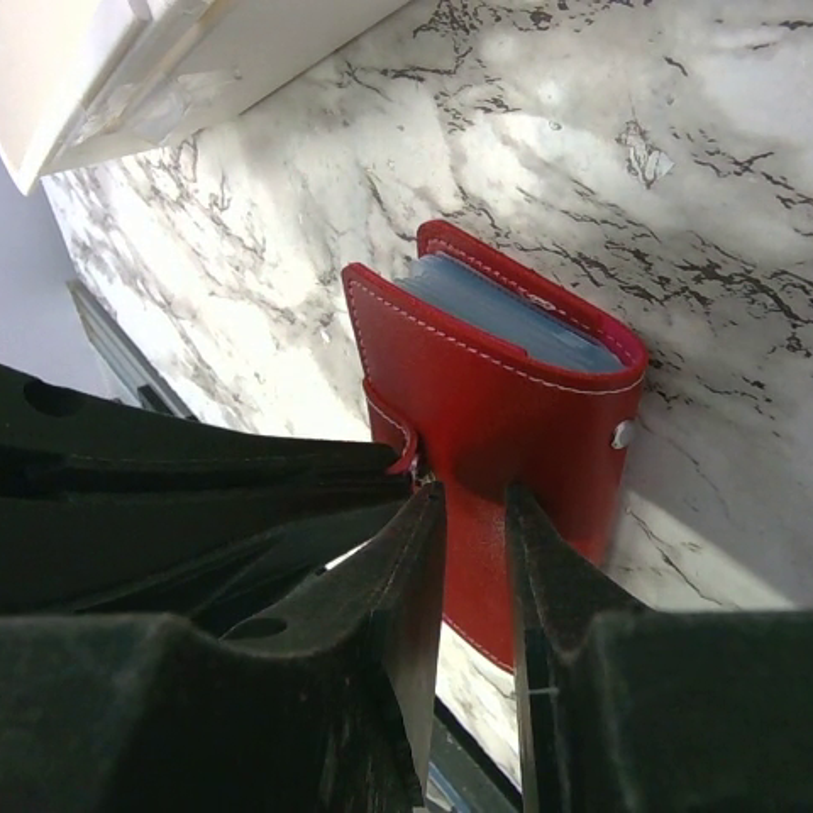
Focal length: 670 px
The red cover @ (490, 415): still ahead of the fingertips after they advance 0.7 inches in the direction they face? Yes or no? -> no
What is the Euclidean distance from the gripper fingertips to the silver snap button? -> about 1.5 inches
